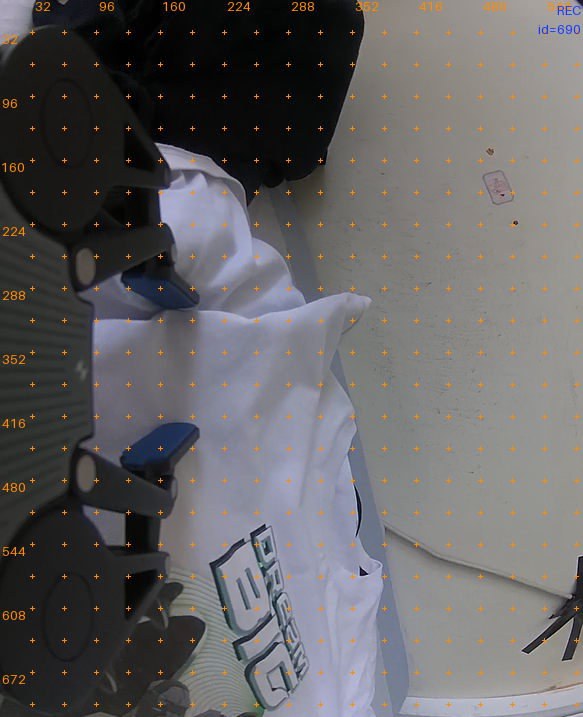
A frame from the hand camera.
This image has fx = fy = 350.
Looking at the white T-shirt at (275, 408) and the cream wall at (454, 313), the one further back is the cream wall.
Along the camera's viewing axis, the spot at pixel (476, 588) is 12.8 inches out.
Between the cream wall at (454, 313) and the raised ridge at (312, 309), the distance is 7.2 inches.
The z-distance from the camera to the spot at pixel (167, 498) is 3.7 inches.
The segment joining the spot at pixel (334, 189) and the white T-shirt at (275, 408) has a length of 10.6 inches.
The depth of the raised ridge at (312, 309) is 7.8 inches.
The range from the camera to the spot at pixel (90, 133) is 2.0 inches.
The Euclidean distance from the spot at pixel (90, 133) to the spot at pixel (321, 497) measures 9.1 inches.
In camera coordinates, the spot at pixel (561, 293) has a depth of 10.1 inches.
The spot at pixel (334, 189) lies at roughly 13.6 inches from the camera.
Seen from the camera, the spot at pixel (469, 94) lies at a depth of 10.1 inches.
